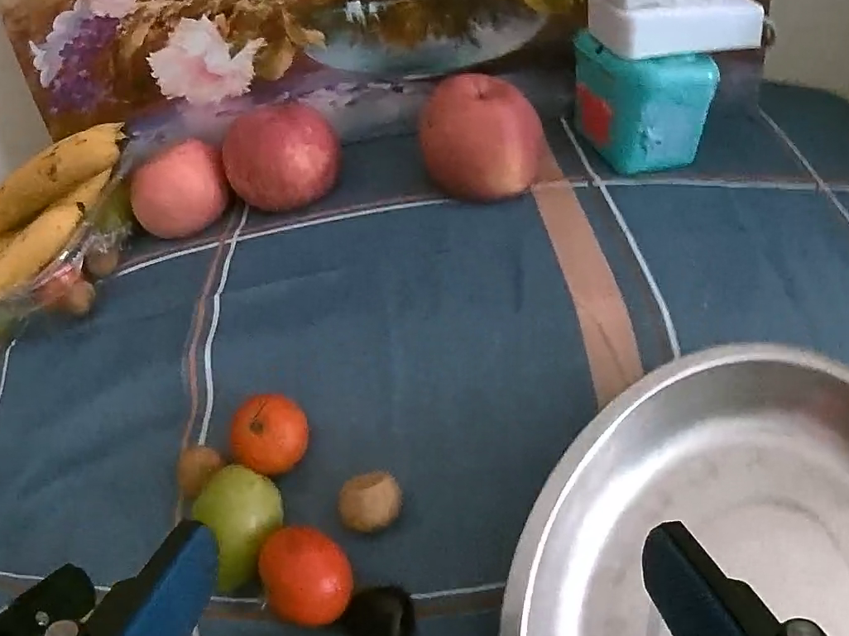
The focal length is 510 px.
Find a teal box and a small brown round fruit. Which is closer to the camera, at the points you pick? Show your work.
Teal box: at (643, 112), depth ≈ 25.2 cm
Small brown round fruit: at (371, 497), depth ≈ 19.3 cm
Comparison: 19.3 < 25.2
Closer to the camera: small brown round fruit
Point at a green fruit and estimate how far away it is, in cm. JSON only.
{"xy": [238, 504], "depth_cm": 18.4}
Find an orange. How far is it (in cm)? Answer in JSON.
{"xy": [303, 568], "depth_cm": 16.9}
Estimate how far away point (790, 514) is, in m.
0.18
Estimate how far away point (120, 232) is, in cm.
29.7
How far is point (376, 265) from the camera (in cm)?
27.2
